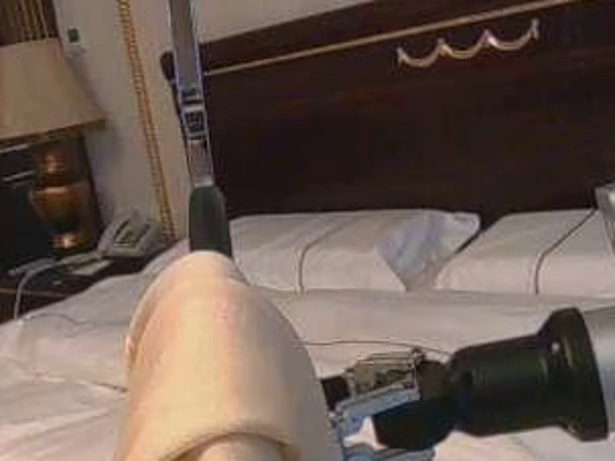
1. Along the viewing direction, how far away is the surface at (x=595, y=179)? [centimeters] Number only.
187.4
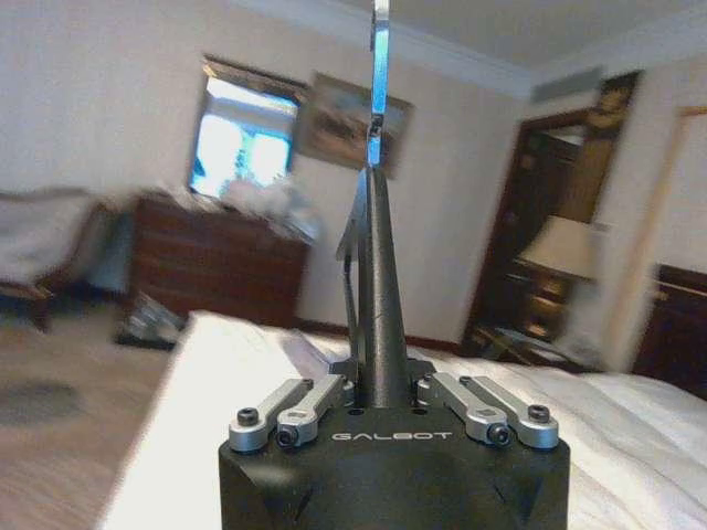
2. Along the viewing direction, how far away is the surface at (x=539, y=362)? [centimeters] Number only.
214.2
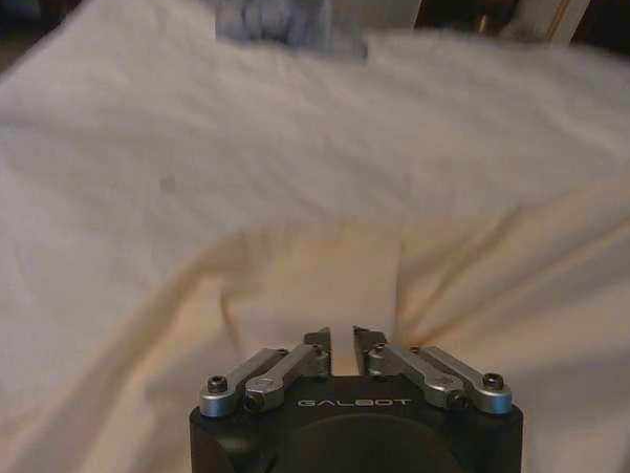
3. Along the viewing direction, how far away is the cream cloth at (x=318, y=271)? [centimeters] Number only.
33.7
